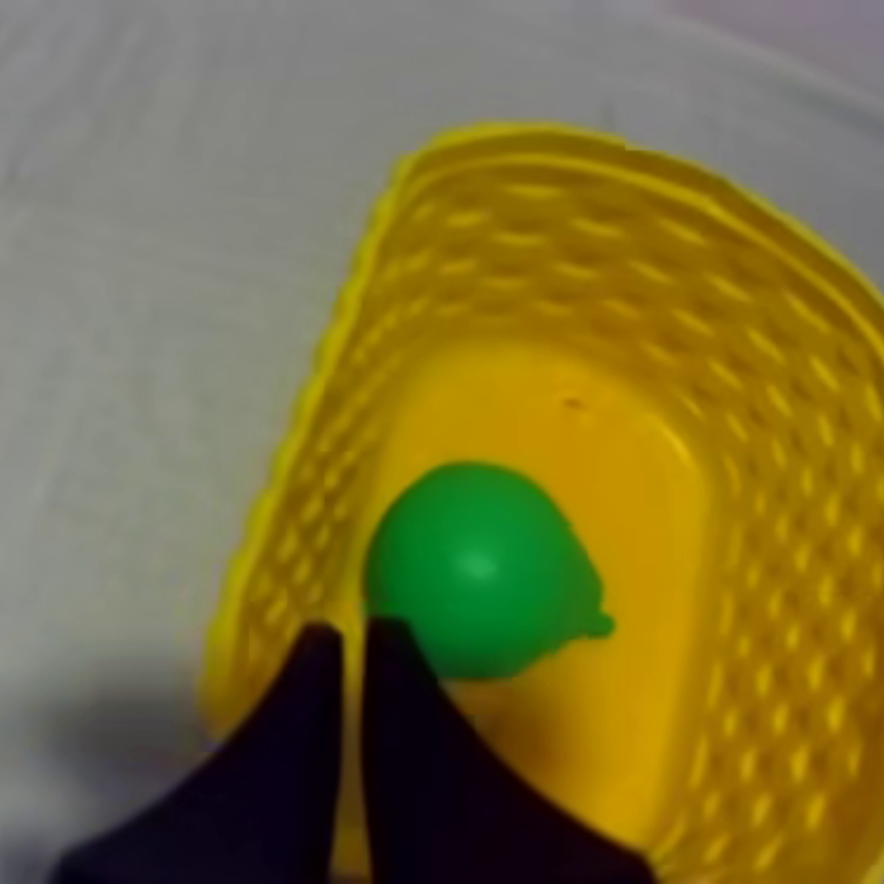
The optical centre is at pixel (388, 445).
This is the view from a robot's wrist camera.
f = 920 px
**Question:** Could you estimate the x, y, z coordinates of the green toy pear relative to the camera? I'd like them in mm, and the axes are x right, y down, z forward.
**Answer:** (24, 34, 242)

